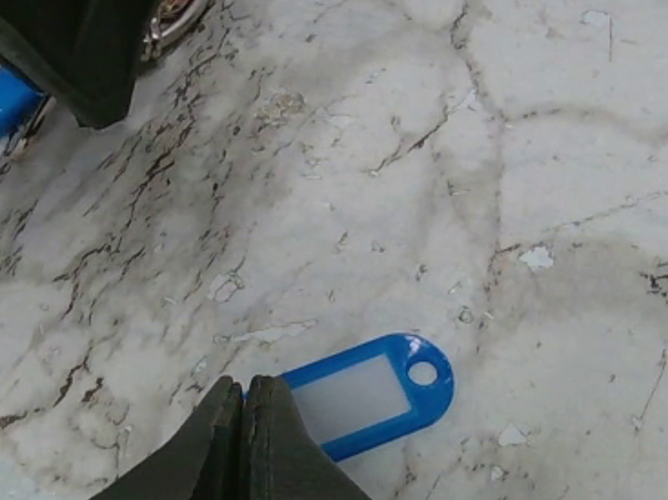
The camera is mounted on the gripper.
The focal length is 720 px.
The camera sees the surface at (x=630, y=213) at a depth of 17.3cm.
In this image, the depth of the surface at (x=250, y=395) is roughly 13.3cm.
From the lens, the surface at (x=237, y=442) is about 10.7cm away.
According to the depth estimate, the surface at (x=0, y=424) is 15.3cm from the camera.
